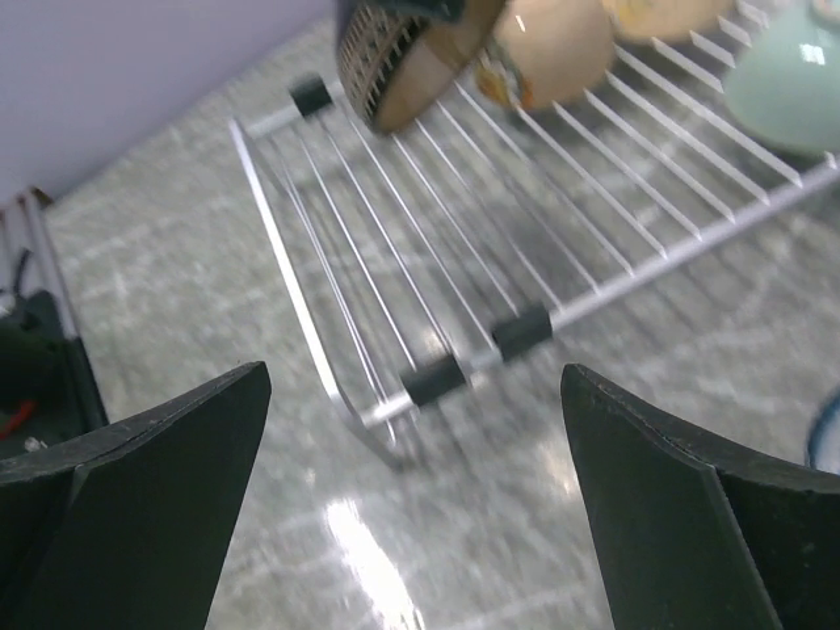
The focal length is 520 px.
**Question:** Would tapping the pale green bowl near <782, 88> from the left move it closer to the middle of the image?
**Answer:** no

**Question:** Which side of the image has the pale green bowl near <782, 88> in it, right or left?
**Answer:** right

